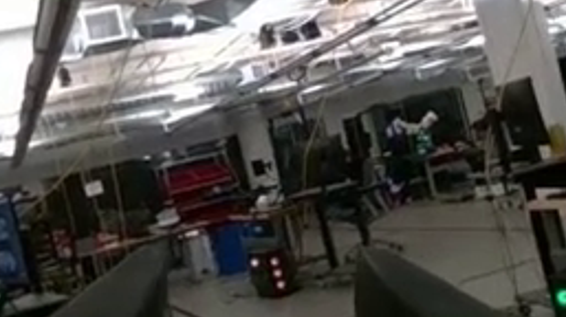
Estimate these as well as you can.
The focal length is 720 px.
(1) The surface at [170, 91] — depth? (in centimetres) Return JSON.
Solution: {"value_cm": 619.2}
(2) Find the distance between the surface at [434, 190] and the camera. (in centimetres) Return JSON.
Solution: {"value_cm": 613.6}
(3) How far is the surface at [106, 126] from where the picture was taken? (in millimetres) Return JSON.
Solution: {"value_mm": 6050}
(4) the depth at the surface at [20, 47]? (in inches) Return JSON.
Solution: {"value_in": 206.8}
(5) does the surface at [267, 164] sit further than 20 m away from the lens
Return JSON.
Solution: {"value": false}
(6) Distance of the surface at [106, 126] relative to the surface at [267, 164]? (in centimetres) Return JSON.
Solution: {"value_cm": 143.0}
